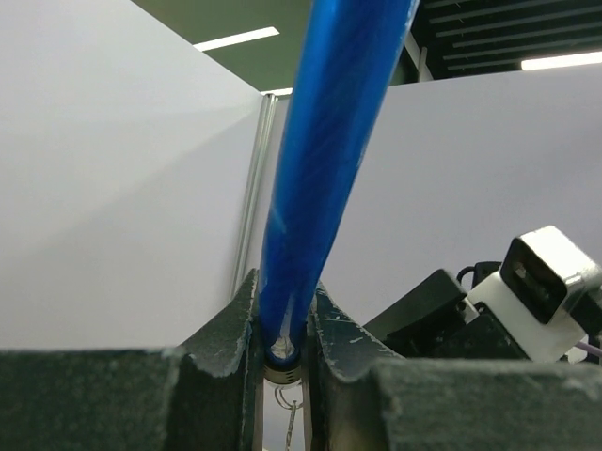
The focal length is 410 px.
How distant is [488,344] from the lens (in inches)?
9.59

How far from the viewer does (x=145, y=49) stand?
2.874 ft

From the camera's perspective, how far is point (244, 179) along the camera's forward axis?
47.00 inches

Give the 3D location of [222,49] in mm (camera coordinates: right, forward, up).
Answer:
(-471, 2399, 1053)

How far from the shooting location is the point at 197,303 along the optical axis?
107.2 cm

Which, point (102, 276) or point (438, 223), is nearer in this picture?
point (102, 276)

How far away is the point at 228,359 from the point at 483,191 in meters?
0.917

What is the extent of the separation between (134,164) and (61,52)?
25.2cm

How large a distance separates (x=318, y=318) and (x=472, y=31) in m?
3.259

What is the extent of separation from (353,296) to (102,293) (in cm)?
56.8

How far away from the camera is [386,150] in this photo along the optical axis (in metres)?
1.023

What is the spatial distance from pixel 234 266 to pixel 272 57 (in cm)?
169.5

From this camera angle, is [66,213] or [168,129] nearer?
[66,213]

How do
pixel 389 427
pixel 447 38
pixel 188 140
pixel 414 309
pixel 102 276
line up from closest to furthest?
pixel 389 427 < pixel 414 309 < pixel 102 276 < pixel 188 140 < pixel 447 38

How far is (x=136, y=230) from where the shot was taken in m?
0.896

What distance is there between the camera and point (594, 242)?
77.1 centimetres

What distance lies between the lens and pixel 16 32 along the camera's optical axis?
2.167ft

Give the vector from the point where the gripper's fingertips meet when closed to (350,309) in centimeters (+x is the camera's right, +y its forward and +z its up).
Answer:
(12.4, 84.2, -18.4)

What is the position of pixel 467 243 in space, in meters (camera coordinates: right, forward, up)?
(0.356, 0.883, -0.039)

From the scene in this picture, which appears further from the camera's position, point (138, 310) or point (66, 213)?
point (138, 310)

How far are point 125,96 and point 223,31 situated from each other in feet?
5.597

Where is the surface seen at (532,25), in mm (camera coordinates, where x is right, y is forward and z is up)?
(1550, 2761, 1339)

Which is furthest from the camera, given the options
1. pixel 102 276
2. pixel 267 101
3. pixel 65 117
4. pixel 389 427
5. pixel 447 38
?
pixel 447 38

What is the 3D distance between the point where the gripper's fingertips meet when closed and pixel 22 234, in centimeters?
73.2

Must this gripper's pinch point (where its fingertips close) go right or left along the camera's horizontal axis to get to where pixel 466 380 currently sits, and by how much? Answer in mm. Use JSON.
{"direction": "right", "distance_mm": 20}

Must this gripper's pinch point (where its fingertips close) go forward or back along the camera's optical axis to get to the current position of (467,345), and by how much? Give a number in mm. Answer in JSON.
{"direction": "forward", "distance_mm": 100}

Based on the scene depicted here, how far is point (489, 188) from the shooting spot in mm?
882
